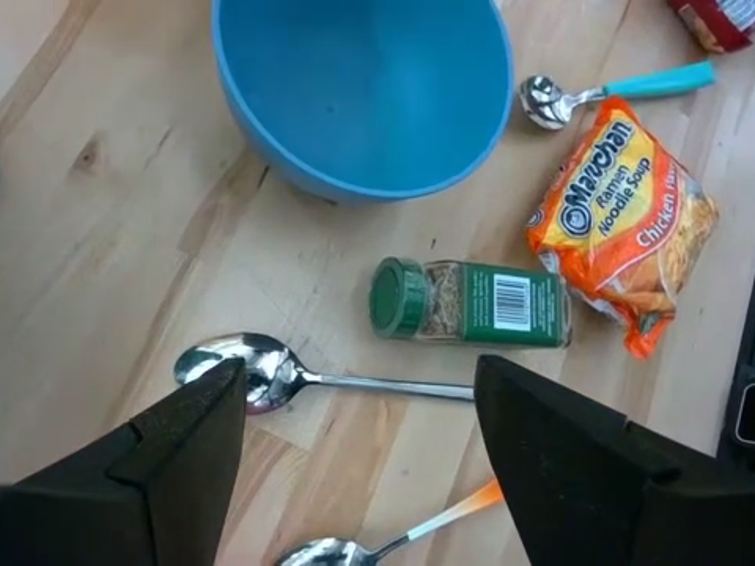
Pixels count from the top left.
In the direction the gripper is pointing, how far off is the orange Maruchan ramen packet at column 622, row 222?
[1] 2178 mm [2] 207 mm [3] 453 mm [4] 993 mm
2
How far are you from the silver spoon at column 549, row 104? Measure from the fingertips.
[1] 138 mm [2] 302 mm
2
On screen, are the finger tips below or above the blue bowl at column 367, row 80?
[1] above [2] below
2
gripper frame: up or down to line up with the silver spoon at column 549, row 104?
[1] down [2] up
2
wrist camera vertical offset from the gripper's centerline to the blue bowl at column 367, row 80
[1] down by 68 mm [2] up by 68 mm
2
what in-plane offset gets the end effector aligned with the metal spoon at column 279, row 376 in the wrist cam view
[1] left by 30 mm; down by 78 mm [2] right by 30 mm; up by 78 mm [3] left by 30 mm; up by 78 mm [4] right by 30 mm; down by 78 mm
1
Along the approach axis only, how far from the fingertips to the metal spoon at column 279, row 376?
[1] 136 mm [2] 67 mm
1
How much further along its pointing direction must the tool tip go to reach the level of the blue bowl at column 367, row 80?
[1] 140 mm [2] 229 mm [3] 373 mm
2
